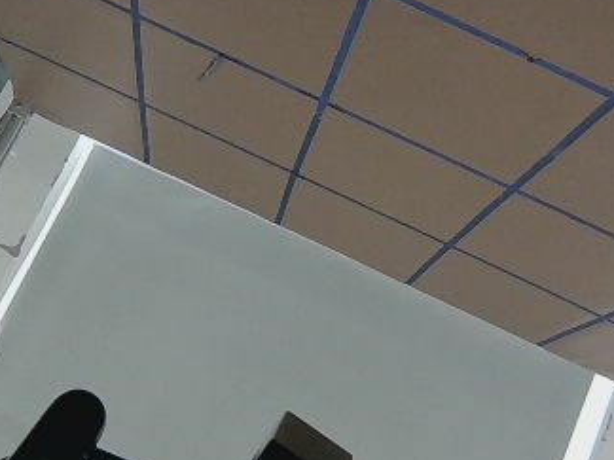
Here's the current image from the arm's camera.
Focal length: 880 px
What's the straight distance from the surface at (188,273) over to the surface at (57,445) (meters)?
The 3D distance between the surface at (188,273) and the surface at (57,445) comes to 2.236 m.
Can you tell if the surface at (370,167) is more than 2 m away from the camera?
no
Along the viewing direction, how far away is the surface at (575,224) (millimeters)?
The surface at (575,224) appears at a camera distance of 1052 mm.
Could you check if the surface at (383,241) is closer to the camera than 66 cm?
no
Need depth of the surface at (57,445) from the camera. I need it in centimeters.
From the viewpoint of this photo, the surface at (57,445) is 32.8 cm away.
